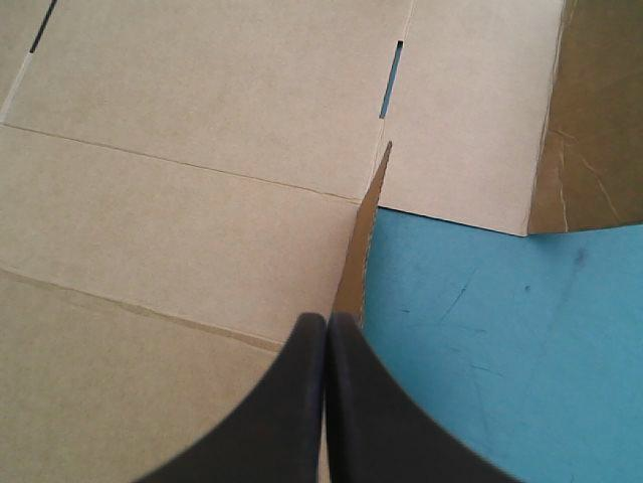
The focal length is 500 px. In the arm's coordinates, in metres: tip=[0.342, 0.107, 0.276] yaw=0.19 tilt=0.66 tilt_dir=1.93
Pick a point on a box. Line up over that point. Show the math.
Box: at (181, 181)
Spot straight below the gripper: (360, 358)
Error right in the image ≈ -0.124 m
Error up in the image ≈ 0.117 m
Image right, in the arm's axes = (cos(yaw), sin(yaw)) = (cos(0.19), sin(0.19)) = (0.982, 0.189)
Image up, in the arm's axes = (-sin(yaw), cos(yaw)) = (-0.189, 0.982)
Move = error right × image right + error up × image up = -0.124 × (0.982, 0.189) + 0.117 × (-0.189, 0.982) = (-0.144, 0.091) m
New position = tip + move = (0.342, 0.107) + (-0.144, 0.091) = (0.198, 0.198) m
Distance to move = √((-0.144)² + 0.091²) = 0.170 m
Already lined up (within 0.02 m)? 0.170 ≥ 0.02, so no
